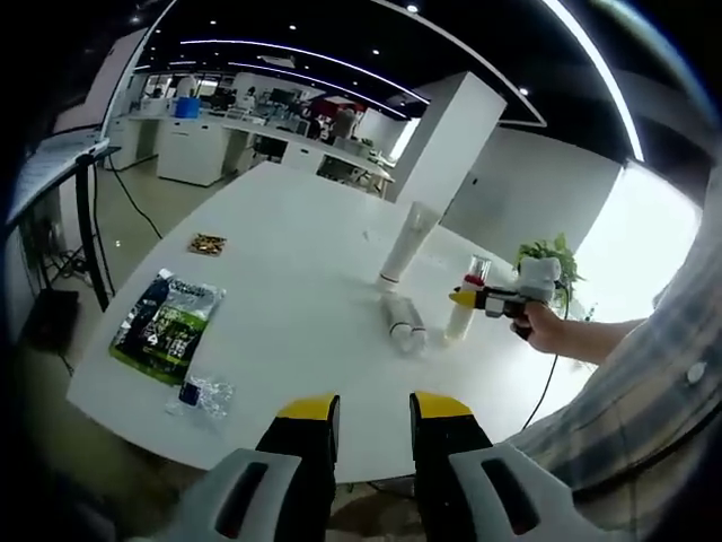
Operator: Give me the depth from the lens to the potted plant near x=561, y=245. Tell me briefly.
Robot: Depth: 0.90 m.
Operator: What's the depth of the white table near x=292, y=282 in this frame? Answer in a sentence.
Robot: The white table near x=292, y=282 sits about 0.37 m away.
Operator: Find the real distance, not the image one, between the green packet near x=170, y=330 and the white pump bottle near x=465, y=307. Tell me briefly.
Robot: Around 0.44 m.
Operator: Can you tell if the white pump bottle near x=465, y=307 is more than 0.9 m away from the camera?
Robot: no
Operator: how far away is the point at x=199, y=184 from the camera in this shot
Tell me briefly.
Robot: About 1.88 m.
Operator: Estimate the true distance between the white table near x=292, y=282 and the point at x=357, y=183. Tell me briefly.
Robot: About 3.55 m, straight-line.
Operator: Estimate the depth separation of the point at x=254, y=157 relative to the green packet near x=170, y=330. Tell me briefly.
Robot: Around 2.40 m deeper.
